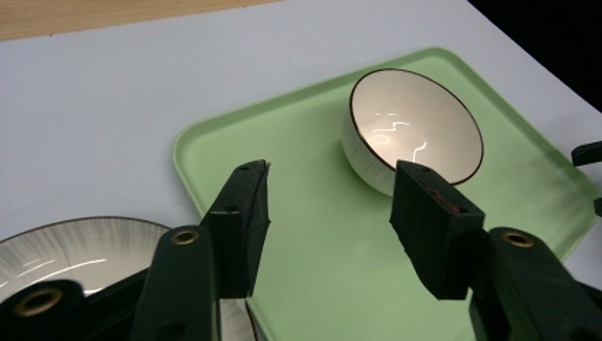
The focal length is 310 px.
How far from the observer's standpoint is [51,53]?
0.271 meters

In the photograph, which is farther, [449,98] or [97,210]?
[449,98]

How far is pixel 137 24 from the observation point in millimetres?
313

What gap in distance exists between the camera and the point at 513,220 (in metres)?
0.302

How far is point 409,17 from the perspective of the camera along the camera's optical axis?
1.497 ft

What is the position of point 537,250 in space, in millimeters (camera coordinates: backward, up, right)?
(-64, -17, 50)

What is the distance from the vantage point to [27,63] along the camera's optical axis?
0.260 metres

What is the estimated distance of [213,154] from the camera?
10.19 inches

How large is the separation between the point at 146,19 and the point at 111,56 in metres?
0.063

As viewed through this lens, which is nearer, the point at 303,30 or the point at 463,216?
the point at 463,216

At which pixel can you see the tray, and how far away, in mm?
(318, 277), 229 mm

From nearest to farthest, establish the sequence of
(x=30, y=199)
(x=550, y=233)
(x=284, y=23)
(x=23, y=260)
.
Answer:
(x=23, y=260) → (x=30, y=199) → (x=550, y=233) → (x=284, y=23)

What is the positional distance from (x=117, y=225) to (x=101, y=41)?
201 millimetres

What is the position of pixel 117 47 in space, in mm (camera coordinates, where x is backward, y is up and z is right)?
(-292, 118, -176)

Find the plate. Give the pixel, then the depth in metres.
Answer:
(78, 249), 0.186 metres

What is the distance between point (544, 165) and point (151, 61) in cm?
44.1

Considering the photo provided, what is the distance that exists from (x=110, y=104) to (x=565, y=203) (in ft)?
1.523

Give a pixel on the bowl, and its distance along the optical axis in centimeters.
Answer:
(419,128), 29.0 centimeters

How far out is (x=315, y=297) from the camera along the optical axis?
222 mm

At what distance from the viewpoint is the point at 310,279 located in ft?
0.745
